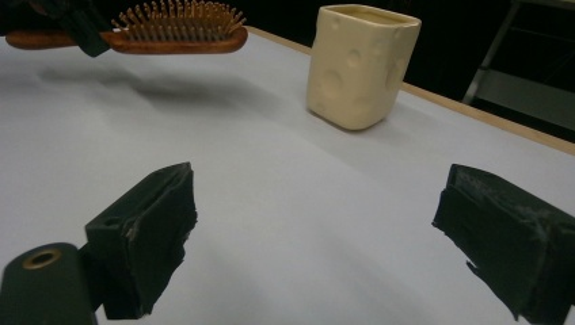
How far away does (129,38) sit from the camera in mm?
284

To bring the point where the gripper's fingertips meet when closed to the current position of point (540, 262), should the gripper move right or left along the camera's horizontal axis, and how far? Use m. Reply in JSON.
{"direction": "right", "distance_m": 0.044}

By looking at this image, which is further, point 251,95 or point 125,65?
point 125,65

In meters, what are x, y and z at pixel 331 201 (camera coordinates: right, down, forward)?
(0.035, 0.031, 0.231)

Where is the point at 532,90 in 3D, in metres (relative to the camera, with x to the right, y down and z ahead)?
(1.153, -0.340, 1.375)

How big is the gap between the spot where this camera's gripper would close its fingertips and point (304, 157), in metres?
0.162

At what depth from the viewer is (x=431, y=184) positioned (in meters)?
0.260

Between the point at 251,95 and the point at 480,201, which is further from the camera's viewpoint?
the point at 251,95

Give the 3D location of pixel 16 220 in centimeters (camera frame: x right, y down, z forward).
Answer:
(-17.2, 3.7, 18.7)

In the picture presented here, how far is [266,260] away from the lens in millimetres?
182

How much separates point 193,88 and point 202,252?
9.65 inches

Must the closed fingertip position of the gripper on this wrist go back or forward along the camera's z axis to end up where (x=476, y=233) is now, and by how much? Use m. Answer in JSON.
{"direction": "back", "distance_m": 0.034}

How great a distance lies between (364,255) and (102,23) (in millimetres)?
318

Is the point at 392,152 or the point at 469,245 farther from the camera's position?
the point at 392,152

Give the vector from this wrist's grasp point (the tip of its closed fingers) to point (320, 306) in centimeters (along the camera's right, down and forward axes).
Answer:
(1.0, 7.3, 5.0)

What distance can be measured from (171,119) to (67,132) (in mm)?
91

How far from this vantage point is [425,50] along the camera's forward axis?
154.8cm

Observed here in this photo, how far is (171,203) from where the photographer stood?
3.01 inches

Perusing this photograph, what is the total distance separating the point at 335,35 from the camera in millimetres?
276

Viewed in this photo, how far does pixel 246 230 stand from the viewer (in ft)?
0.652

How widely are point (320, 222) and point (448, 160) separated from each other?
16.7 cm

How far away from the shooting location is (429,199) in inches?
9.60

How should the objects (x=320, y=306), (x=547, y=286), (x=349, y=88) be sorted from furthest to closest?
(x=349, y=88), (x=320, y=306), (x=547, y=286)

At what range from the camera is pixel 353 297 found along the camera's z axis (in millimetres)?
168

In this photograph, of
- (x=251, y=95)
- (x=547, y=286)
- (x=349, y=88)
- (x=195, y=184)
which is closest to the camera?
(x=547, y=286)

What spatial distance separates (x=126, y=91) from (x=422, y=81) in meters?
1.633

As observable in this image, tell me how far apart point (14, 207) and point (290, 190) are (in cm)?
18.9
